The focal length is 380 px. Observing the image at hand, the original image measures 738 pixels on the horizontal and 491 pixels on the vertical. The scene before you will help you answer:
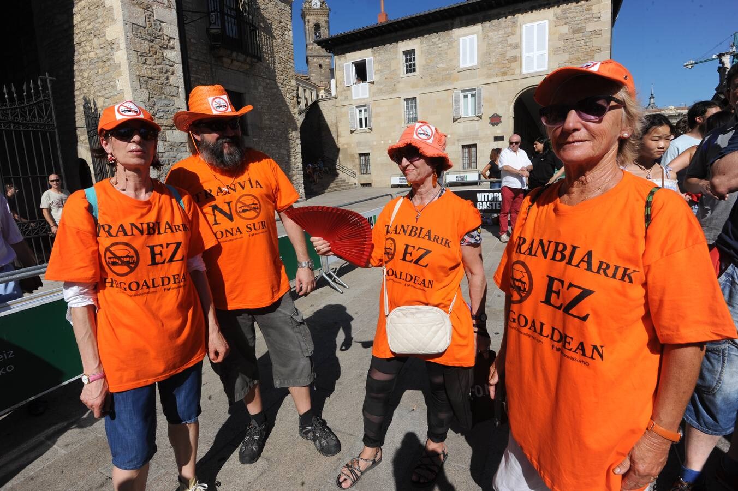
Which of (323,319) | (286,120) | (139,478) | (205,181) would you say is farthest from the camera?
(286,120)

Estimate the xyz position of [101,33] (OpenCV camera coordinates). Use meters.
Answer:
(-6.94, -5.52, 9.87)

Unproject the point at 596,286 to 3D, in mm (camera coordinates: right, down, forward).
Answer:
(710, 129, 1187)

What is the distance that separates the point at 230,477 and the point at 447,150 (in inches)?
894

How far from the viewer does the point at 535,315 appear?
54.7 inches

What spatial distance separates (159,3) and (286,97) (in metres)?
6.95

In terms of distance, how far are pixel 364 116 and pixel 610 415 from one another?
2669cm

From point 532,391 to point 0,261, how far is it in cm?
405

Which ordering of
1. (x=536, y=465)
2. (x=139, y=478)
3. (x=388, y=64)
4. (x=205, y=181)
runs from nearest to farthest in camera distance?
(x=536, y=465)
(x=139, y=478)
(x=205, y=181)
(x=388, y=64)

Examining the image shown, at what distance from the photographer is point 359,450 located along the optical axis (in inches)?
100

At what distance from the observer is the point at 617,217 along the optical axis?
1164 mm

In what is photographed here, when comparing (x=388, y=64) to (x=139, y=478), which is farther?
(x=388, y=64)

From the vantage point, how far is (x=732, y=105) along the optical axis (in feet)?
5.89

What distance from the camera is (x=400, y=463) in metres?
2.40

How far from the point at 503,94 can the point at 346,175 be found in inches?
445

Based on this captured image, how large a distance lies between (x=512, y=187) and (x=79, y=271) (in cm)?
774

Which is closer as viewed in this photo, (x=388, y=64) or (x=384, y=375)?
(x=384, y=375)

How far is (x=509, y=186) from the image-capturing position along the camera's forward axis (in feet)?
26.2

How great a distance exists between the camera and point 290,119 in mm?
17031

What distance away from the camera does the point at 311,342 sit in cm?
256

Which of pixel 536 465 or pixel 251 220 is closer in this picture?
pixel 536 465

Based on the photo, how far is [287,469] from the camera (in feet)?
7.89

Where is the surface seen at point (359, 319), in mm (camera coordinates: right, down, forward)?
(-111, 910, 4676)
